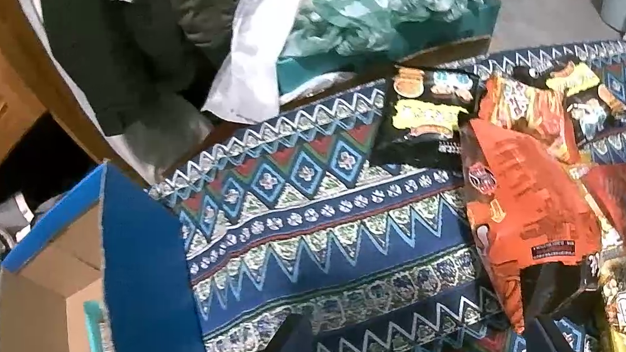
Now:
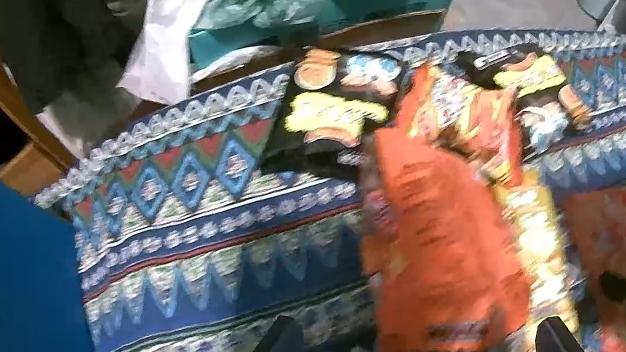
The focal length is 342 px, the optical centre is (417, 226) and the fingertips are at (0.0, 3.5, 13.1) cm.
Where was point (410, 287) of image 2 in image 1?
[512, 227]
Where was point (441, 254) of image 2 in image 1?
[533, 199]
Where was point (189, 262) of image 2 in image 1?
[311, 236]
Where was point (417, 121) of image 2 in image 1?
[495, 116]
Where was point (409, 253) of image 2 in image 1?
[507, 203]
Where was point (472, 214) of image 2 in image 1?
[550, 171]
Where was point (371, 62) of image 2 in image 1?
[449, 76]
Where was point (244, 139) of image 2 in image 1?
[351, 140]
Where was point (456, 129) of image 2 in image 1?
[526, 120]
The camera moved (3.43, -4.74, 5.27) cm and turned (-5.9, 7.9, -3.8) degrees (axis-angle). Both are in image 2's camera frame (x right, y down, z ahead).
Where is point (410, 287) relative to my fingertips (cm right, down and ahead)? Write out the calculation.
In image 1: (512, 227)
Lens distortion: small
Corrected for the turn = (512, 227) rotated by (5.9, -7.9, 3.8) degrees = (464, 197)
Disparity in y = 197 − 287 = -90 px
Pixels from centre = 197 − 226 = -29 px
Depth = (focal length × move down − pixels from centre × move ahead) / disparity = (342 × (-4.74) − (-29) × 5.27) / (-90) = (-1621.08 − (-152.83)) / (-90) = -1468.25 / (-90) = 16.3 cm
Right of the camera = (x − centre x) × depth / focal length = (410 − 417) × 16.3 / 342 = -0.3 cm
Down from the camera = (y − centre y) × depth / focal length = (287 − 226) × 16.3 / 342 = 2.9 cm
Offset = (right, down, depth) − fingertips = (-0.3, 2.9, 16.3) − (0.0, 3.5, 13.1) = (-0.3, -0.6, 3.2) cm
Between the fingers? no
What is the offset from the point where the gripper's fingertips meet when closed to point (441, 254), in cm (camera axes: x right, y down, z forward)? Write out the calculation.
In image 1: (533, 199)
Lens distortion: small
Corrected for the turn = (533, 199) rotated by (5.9, -7.9, 3.8) degrees = (486, 171)
Disparity in y = 171 − 254 = -83 px
Pixels from centre = 171 − 226 = -55 px
Depth = (focal length × move down − pixels from centre × move ahead) / disparity = (342 × (-4.74) − (-55) × 5.27) / (-83) = (-1621.08 − (-289.85)) / (-83) = -1331.23 / (-83) = 16.0 cm
Right of the camera = (x − centre x) × depth / focal length = (441 − 417) × 16.0 / 342 = 1.1 cm
Down from the camera = (y − centre y) × depth / focal length = (254 − 226) × 16.0 / 342 = 1.3 cm
Offset = (right, down, depth) − fingertips = (1.1, 1.3, 16.0) − (0.0, 3.5, 13.1) = (1.1, -2.2, 2.9) cm
Between the fingers? no
